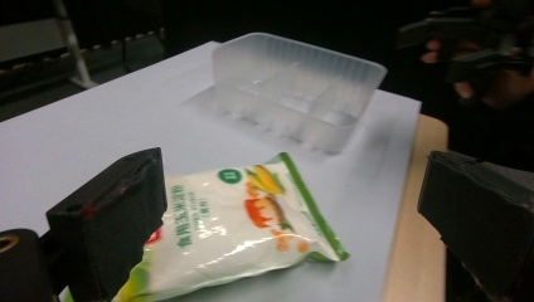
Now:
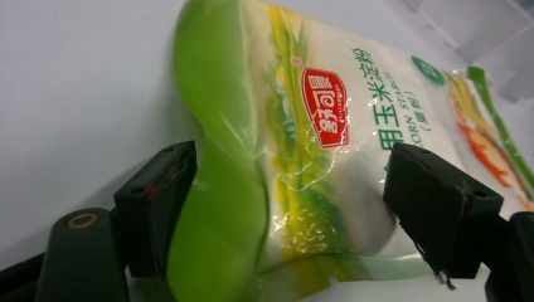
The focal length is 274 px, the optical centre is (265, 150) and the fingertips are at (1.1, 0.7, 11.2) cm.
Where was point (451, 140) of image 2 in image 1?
[226, 215]
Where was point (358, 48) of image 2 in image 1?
[175, 185]
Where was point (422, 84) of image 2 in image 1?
[218, 188]
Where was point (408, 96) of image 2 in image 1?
[200, 201]
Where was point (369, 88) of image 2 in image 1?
[174, 207]
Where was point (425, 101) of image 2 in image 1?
[215, 199]
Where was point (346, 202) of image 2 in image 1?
[154, 267]
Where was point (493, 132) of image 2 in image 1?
[284, 192]
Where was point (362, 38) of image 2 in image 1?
[181, 176]
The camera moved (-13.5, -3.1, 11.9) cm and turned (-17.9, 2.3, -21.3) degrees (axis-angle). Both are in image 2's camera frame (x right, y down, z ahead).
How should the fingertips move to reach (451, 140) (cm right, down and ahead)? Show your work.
In image 1: (226, 215)
Lens distortion: small
Corrected for the turn = (226, 215) rotated by (17.9, -2.3, 21.3) degrees = (210, 110)
Parallax in x = 210 - 451 = -241 px
Pixels from centre = 210 - 265 = -55 px
Depth = (focal length · move right - pixels from centre · move ahead) / parallax = (274 · (-13.5) - (-55) · 11.9) / (-241) = (-3699 - (-654.5)) / (-241) = -3044.5 / (-241) = 12.6 cm
Right of the camera = (x - centre x) · depth / focal length = (451 - 265) · 12.6 / 274 = 8.6 cm
Down from the camera = (y - centre y) · depth / focal length = (140 - 150) · 12.6 / 274 = -0.5 cm
From the fingertips = (right, down, depth) - fingertips = (8.6, -0.5, 12.6) - (1.1, 0.7, 11.2) = (7.5, -1.2, 1.4) cm
If I closed now, would that point be between the fingertips? no
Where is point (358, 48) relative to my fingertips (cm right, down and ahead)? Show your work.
In image 1: (175, 185)
Lens distortion: small
Corrected for the turn = (175, 185) rotated by (17.9, -2.3, 21.3) degrees = (169, 61)
Parallax in x = 169 - 358 = -189 px
Pixels from centre = 169 - 265 = -96 px
Depth = (focal length · move right - pixels from centre · move ahead) / parallax = (274 · (-13.5) - (-96) · 11.9) / (-189) = (-3699 - (-1142.4)) / (-189) = -2556.6 / (-189) = 13.5 cm
Right of the camera = (x - centre x) · depth / focal length = (358 - 265) · 13.5 / 274 = 4.6 cm
Down from the camera = (y - centre y) · depth / focal length = (48 - 150) · 13.5 / 274 = -5.0 cm
From the fingertips = (right, down, depth) - fingertips = (4.6, -5.0, 13.5) - (1.1, 0.7, 11.2) = (3.5, -5.7, 2.3) cm
If I closed now, would that point be between the fingertips? no
